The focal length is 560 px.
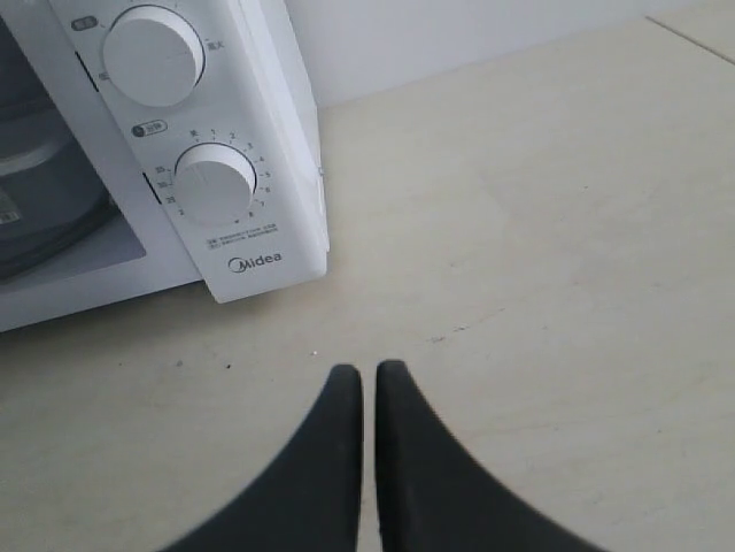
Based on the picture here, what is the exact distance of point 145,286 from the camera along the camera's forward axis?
42.0 centimetres

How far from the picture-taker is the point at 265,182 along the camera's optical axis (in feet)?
1.101

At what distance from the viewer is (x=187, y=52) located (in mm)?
276

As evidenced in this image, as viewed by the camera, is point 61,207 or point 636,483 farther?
point 61,207

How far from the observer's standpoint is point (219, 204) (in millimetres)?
328

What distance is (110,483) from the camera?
1.051ft

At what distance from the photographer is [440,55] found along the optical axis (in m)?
0.632

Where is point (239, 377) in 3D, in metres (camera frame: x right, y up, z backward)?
(-0.080, -0.079, -0.358)

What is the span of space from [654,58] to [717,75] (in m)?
0.069

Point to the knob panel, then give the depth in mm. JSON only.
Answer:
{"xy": [213, 182], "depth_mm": 318}

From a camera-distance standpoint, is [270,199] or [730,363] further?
[270,199]

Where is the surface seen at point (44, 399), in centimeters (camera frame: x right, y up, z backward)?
(-21.9, -10.0, -38.9)

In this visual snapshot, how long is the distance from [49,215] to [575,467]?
0.412 m

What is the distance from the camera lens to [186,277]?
41.5 centimetres

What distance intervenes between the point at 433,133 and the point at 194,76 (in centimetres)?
30.1

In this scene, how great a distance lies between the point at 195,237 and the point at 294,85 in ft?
0.500

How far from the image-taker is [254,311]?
0.405 metres

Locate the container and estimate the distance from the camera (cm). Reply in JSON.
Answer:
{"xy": [36, 196], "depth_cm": 43.4}

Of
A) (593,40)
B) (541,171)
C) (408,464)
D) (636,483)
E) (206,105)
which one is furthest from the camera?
(593,40)
